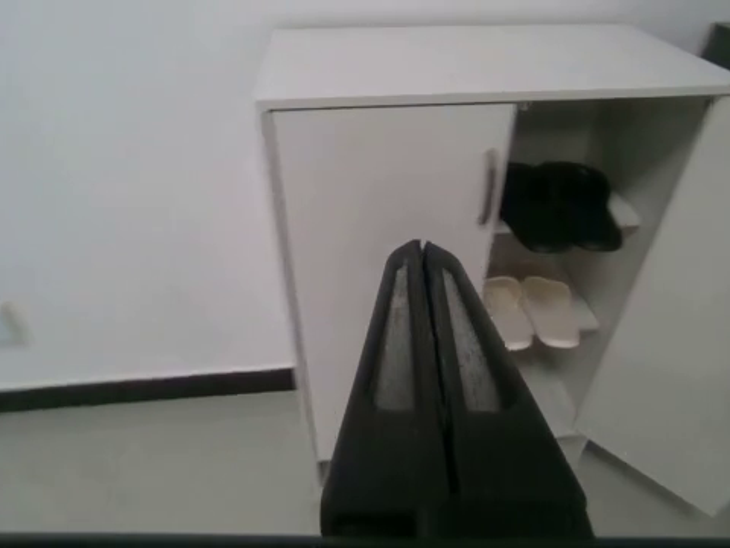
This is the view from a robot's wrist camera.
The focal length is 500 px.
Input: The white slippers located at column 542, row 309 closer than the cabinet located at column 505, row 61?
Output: No.
